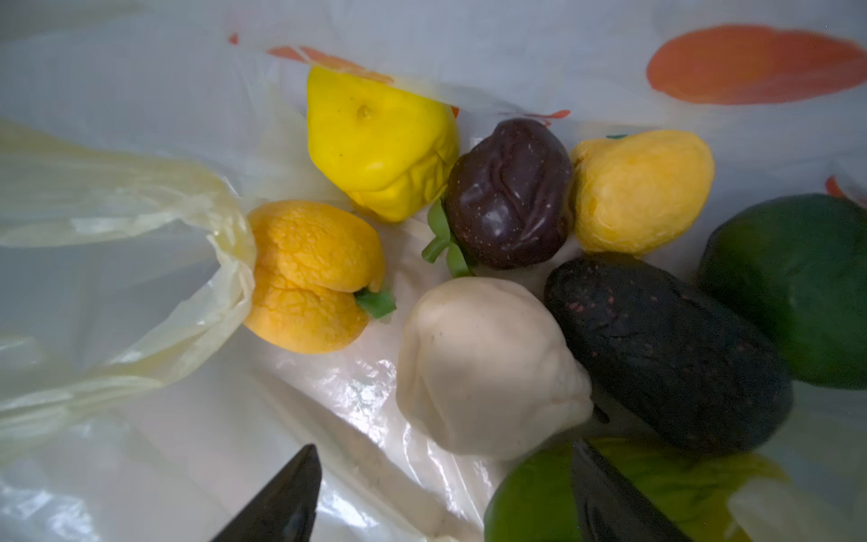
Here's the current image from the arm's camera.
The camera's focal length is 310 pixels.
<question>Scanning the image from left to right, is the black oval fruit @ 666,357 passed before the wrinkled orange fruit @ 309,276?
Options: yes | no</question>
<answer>no</answer>
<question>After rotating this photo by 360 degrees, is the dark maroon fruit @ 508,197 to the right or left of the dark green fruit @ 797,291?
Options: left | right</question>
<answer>left</answer>
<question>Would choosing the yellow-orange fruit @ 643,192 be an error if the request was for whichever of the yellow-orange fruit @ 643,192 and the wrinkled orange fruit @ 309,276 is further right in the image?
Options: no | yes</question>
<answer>no</answer>
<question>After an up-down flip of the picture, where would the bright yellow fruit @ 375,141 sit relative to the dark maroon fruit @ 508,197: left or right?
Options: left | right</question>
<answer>left</answer>
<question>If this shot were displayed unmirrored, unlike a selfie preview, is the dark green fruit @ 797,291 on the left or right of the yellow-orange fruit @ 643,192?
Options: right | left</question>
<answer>right</answer>
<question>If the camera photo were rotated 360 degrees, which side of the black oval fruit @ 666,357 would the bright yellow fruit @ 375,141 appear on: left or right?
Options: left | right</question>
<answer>left</answer>
